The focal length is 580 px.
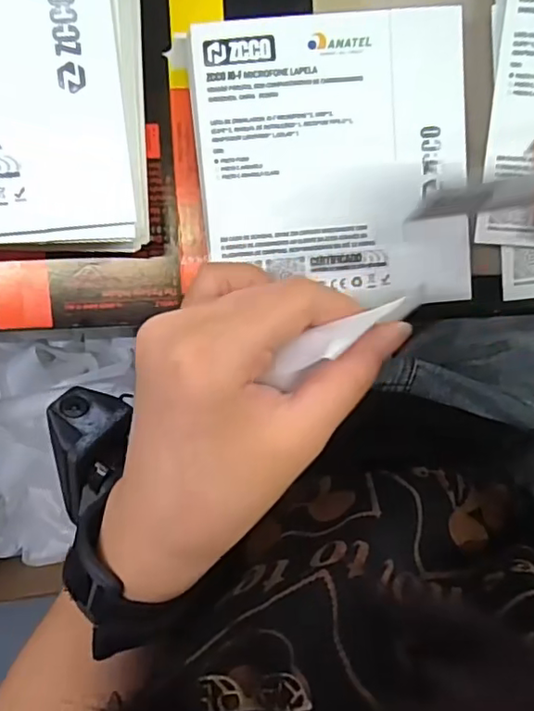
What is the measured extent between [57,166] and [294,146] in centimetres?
9.7

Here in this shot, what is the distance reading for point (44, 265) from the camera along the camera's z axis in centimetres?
25.4

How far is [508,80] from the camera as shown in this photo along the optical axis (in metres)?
0.234

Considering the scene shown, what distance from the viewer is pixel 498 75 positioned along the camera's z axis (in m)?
0.235

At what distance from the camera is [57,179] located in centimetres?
19.5

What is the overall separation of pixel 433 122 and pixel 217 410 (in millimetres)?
160

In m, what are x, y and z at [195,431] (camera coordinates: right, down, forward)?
(-0.021, 0.022, 0.167)

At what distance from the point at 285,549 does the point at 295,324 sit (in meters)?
0.106

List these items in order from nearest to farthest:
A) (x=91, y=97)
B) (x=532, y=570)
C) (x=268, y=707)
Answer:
(x=268, y=707) < (x=91, y=97) < (x=532, y=570)

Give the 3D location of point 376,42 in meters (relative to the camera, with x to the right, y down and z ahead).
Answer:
(0.045, -0.128, 0.236)

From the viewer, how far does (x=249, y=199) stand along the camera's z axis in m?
0.242

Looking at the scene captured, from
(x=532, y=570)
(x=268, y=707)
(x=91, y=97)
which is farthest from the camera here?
(x=532, y=570)

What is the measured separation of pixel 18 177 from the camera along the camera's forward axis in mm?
194

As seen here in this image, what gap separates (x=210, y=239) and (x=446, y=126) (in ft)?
0.358

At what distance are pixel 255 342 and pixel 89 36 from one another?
4.63 inches

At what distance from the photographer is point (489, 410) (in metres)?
0.410

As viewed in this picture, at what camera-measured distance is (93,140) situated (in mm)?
193

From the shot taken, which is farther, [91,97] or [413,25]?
[413,25]

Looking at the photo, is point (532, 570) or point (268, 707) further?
point (532, 570)

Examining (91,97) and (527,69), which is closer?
(91,97)

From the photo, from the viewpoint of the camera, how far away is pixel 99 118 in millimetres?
193

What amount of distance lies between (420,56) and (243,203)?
0.094 metres

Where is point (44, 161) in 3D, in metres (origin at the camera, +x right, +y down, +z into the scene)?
(-0.075, -0.065, 0.194)
